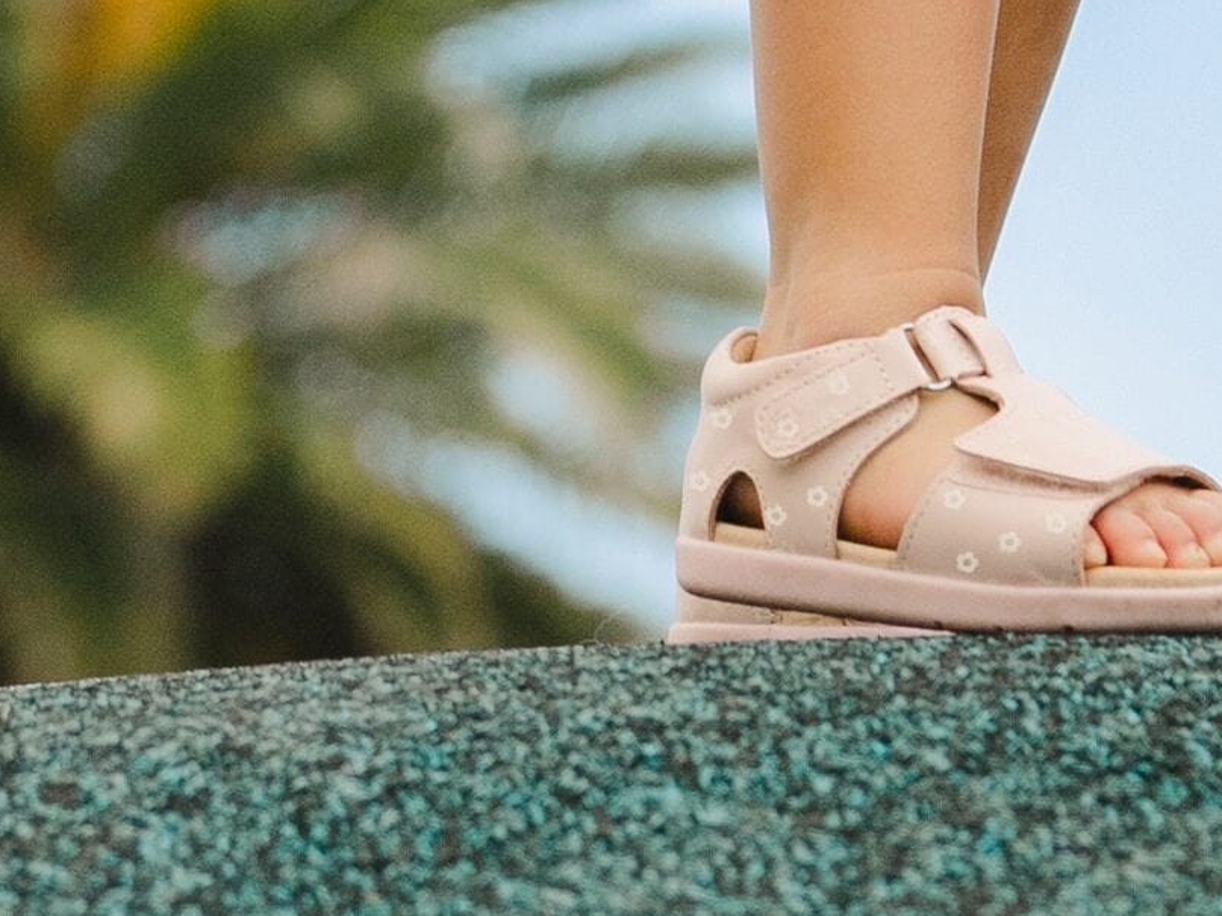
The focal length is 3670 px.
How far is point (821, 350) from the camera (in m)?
0.968
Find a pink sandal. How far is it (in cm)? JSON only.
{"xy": [950, 530], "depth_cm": 93.6}
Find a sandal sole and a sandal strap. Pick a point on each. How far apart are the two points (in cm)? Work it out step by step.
Sandal sole: pixel (950, 604), depth ≈ 94.0 cm
Sandal strap: pixel (874, 376), depth ≈ 95.9 cm
Offset across the image ≈ 5.9 cm
Depth offset = 95.9 - 94.0 = 1.9 cm
Distance = √(offset across the image² + depth offset²) = √(5.9² + 1.9²) = 6.2 cm
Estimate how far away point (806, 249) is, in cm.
99.0
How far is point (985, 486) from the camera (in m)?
0.938
